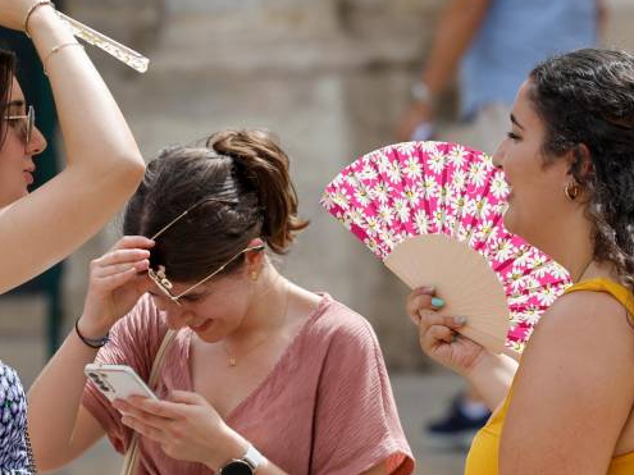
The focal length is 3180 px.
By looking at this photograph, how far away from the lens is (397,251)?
6188mm

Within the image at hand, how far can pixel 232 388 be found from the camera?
6.42 m

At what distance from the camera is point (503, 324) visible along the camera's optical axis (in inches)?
239

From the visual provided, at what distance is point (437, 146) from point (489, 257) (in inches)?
9.7

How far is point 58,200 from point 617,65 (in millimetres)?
985

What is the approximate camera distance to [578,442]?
16.1 feet

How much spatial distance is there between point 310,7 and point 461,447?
3098 millimetres

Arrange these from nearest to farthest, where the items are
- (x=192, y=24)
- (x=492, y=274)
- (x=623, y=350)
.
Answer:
(x=623, y=350) < (x=492, y=274) < (x=192, y=24)

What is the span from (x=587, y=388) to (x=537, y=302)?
1562mm

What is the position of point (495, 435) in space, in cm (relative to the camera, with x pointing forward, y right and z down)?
(549, 31, 34)

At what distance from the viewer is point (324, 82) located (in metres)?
15.3

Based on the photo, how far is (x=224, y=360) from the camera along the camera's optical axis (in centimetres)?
652

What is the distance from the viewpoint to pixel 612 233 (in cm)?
516

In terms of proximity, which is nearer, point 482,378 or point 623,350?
point 623,350

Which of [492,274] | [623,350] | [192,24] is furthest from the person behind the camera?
[192,24]

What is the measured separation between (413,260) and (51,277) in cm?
910

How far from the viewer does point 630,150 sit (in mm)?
5256

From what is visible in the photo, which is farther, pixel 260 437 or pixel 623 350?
pixel 260 437

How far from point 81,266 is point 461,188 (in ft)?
29.1

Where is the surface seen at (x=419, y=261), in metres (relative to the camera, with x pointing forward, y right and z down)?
(6.18, 0.20, 0.05)

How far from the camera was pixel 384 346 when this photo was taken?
15.9 metres

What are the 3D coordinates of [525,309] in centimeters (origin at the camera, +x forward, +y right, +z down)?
(645, 42, 15)

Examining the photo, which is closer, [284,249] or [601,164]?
[601,164]
